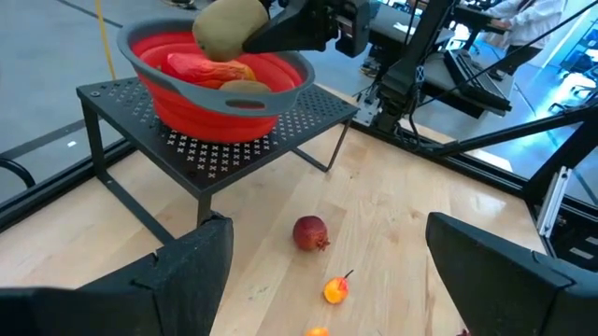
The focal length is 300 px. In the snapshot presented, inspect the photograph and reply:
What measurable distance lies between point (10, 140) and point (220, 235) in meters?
2.11

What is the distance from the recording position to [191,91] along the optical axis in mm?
239

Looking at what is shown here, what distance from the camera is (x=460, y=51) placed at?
4.317ft

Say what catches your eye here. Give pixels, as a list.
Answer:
- black perforated stand (275,133)
- red bowl (220,85)

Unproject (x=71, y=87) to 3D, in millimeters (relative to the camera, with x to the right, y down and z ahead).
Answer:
(-1588, -579, 2066)

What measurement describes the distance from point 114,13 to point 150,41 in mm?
3791

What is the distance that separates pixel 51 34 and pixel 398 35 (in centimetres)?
299.2

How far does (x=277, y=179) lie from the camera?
20.42 inches

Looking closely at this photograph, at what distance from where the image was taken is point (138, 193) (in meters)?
0.42

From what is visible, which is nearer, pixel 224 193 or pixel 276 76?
pixel 276 76

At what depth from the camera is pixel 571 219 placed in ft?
2.18

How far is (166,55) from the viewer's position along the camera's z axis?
34.5cm

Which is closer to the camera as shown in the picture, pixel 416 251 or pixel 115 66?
pixel 416 251

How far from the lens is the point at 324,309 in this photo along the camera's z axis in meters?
0.36

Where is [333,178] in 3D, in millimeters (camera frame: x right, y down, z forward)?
(58, 14, 560)

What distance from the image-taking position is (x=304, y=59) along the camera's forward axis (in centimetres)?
36.7

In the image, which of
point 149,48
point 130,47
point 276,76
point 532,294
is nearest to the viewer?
point 532,294

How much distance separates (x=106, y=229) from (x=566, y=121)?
795mm
